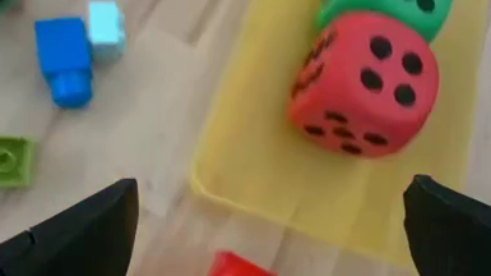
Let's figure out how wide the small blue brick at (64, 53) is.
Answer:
around 3.3 centimeters
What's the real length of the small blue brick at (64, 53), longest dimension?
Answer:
around 6.2 centimeters
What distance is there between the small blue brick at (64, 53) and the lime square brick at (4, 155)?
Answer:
around 7.7 centimeters
